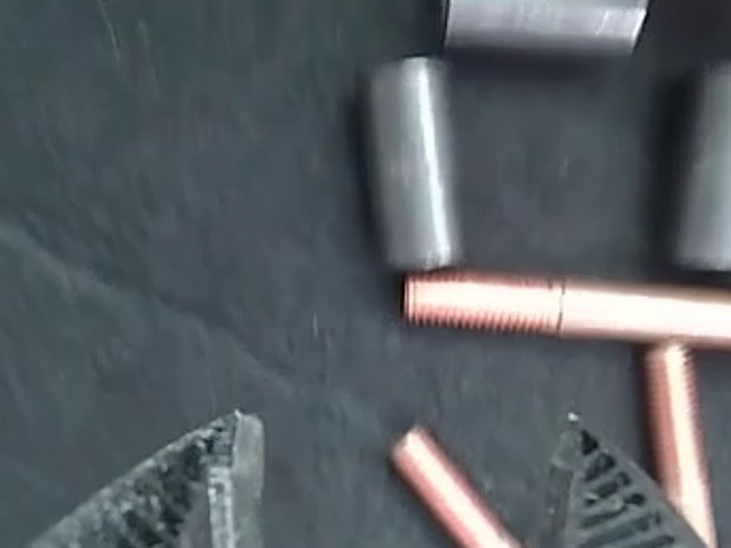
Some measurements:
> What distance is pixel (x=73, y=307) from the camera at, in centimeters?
20.4 cm.
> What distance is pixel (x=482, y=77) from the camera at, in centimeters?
19.8 cm.
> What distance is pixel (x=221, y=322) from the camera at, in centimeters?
20.4 cm.
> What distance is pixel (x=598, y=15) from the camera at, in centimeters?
18.3 cm.
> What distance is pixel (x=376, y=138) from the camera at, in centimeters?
19.1 cm.
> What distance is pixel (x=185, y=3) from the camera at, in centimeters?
19.8 cm.
